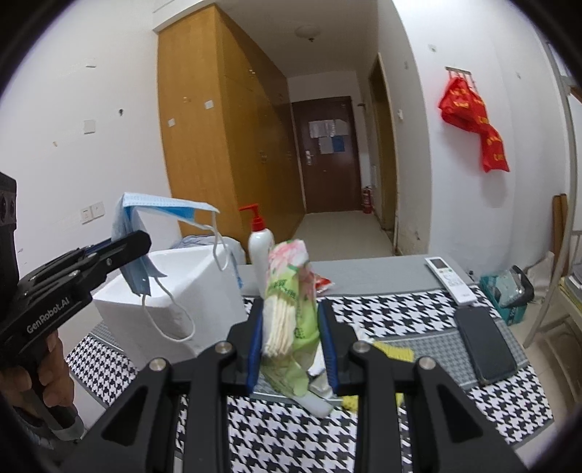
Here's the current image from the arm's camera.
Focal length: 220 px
How far does the surface at (x=172, y=203) lie from the point of view of this shot, in meters? About 0.16 m from the camera.
I need the actual distance from the surface at (x=375, y=121) to the surface at (x=378, y=103), not the on-screen one. (in meters) Around 0.25 m.
How far does the camera sit from the surface at (x=356, y=136), in meters? 3.28 m from the camera.
The surface at (x=313, y=244) is how far from the surface at (x=272, y=95), in meters? Roughly 1.95 m.
How far is the surface at (x=172, y=203) away from the surface at (x=482, y=244), in meters? About 1.69 m, straight-line.
Can you see whether the surface at (x=482, y=244) or the surface at (x=313, y=244) is farther from the camera? I think the surface at (x=313, y=244).
So how far away from us is the surface at (x=272, y=95) in this picture, in meters? It's about 2.30 m away.
